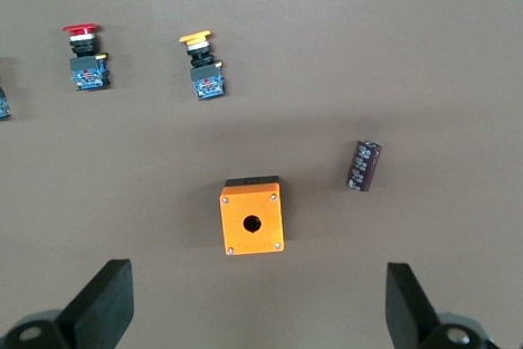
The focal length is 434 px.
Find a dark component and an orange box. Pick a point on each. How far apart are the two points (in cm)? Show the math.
Dark component: pixel (364, 166), depth ≈ 55.1 cm
Orange box: pixel (253, 216), depth ≈ 53.5 cm
Difference across the image ≈ 15.3 cm
Depth difference = 55.1 - 53.5 = 1.6 cm
Distance = √(difference across the image² + depth difference²) = √(15.3² + 1.6²) = 15.4 cm
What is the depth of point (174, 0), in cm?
53.4
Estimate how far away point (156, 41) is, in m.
0.543
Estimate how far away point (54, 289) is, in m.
0.601
